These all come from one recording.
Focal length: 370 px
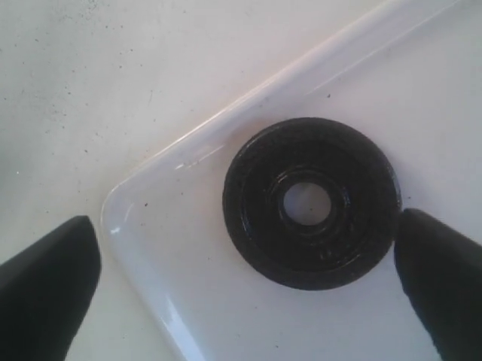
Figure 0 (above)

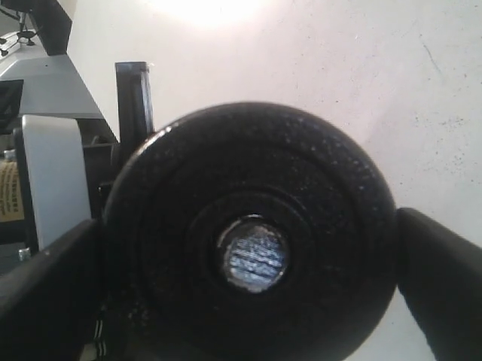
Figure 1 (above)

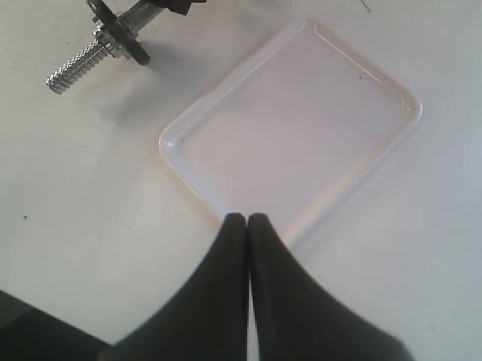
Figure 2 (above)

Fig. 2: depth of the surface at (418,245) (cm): 40.1
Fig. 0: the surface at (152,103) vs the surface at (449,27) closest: surface at (449,27)
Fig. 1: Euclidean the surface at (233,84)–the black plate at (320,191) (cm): 38.4
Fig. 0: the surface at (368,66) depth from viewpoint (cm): 20.2
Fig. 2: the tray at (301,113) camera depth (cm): 46.6
